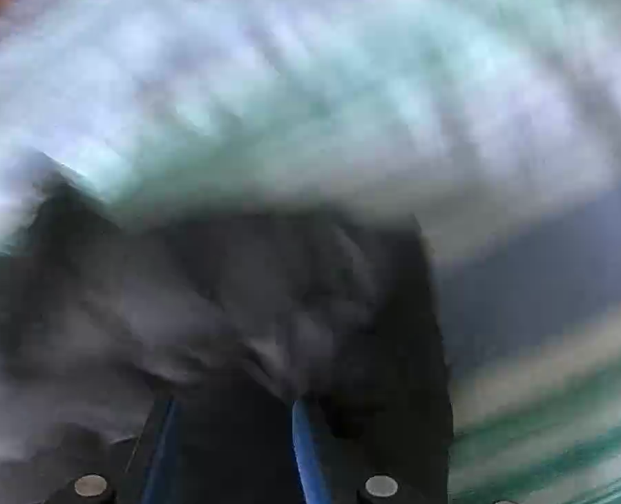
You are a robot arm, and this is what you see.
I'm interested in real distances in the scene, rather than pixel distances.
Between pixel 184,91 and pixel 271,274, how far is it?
222 mm
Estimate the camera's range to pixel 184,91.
310 mm
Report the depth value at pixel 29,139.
394 mm
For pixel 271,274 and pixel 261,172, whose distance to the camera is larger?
pixel 261,172
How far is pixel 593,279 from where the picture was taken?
139 mm
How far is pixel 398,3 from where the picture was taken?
269 mm
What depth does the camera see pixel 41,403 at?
155 mm
